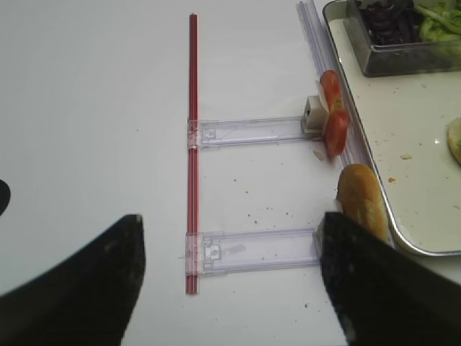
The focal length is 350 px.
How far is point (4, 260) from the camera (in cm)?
33.5
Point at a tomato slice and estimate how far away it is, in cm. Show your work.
Position in the image: (338, 120)
Edge pixels: (332, 156), (339, 109)
Apparent size = sqrt((339 - 332)**2 + (156 - 109)**2) = 48 px
Actual size ~ 4.8 cm
Depth = focal length * actual size / apparent size = 350 * 4.8 / 48 = 35.0 cm
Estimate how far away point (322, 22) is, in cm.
51.0
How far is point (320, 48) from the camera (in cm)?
48.0
